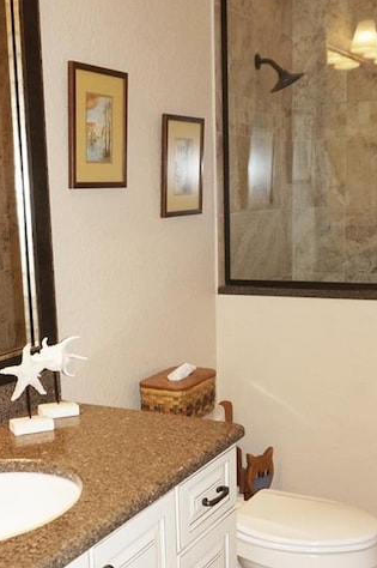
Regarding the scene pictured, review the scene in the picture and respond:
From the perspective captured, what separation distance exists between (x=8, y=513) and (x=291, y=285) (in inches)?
66.1

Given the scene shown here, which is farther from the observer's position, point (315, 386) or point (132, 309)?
point (315, 386)

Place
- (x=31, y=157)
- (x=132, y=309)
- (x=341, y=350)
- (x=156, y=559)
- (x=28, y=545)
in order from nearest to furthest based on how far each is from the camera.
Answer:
(x=28, y=545)
(x=156, y=559)
(x=31, y=157)
(x=132, y=309)
(x=341, y=350)

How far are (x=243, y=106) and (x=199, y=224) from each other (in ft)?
1.73

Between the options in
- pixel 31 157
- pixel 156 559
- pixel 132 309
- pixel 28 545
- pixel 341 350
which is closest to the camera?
pixel 28 545

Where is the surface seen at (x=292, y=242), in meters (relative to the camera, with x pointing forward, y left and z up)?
(3.11, -0.42, 0.16)

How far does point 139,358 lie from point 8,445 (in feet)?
2.71

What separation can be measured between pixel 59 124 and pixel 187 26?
33.0 inches

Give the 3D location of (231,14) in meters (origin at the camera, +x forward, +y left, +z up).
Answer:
(2.90, -0.15, 0.97)

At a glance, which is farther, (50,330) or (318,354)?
(318,354)

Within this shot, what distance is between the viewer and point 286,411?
116 inches

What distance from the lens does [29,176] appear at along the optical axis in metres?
1.91

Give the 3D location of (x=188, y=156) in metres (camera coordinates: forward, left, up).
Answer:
(2.67, 0.00, 0.43)

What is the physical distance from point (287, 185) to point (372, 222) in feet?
1.30

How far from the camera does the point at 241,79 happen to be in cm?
297

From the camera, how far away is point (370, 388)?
2766mm

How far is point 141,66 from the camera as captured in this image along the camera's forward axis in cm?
239

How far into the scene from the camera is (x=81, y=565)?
48.5 inches

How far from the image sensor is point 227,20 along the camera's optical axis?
2.88 metres

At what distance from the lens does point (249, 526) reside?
226 centimetres

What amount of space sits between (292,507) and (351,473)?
1.78 ft

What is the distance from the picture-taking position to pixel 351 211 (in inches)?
118
